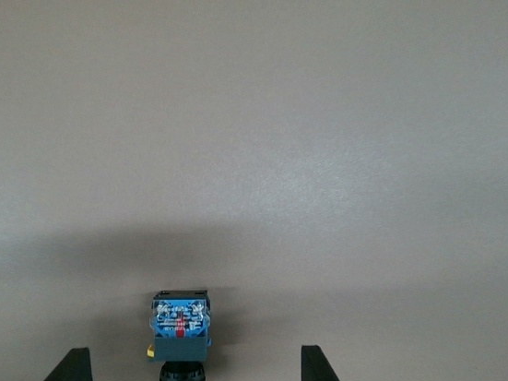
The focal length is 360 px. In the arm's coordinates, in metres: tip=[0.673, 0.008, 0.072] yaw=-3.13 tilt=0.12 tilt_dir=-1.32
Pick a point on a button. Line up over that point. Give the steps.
Button: pixel (182, 343)
Spot straight below the gripper: (203, 321)
Gap right in the image ≈ -0.013 m
Gap up in the image ≈ -0.013 m
Image right, in the arm's axes = (cos(yaw), sin(yaw)) = (cos(-3.13), sin(-3.13)) = (-1.000, -0.012)
Image up, in the arm's axes = (-sin(yaw), cos(yaw)) = (0.012, -1.000)
Move = gap right × image right + gap up × image up = -0.013 × (-1.000, -0.012) + (-0.013) × (0.012, -1.000) = (0.013, 0.013) m
Target = tip + move = (0.673, 0.008) + (0.013, 0.013) = (0.686, 0.021) m
Distance to move = √(0.013² + 0.013²) = 0.018 m
Lined up already (within 0.02 m)? 0.018 < 0.02, so yes
